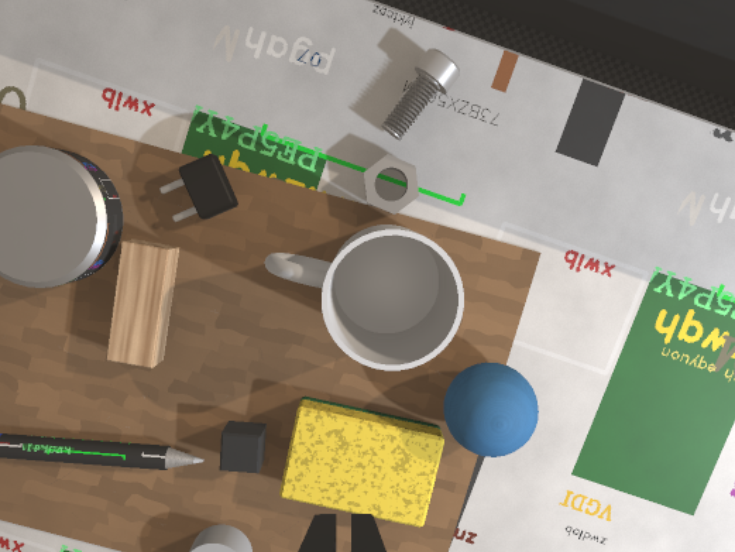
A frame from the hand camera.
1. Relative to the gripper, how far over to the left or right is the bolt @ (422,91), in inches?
right by 1.7
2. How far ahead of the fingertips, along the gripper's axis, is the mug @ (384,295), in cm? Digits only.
31.1
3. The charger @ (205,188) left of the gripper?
Yep.
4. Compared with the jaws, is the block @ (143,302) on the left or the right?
left
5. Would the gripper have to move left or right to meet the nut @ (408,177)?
right
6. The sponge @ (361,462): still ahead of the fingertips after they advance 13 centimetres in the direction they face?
Yep.
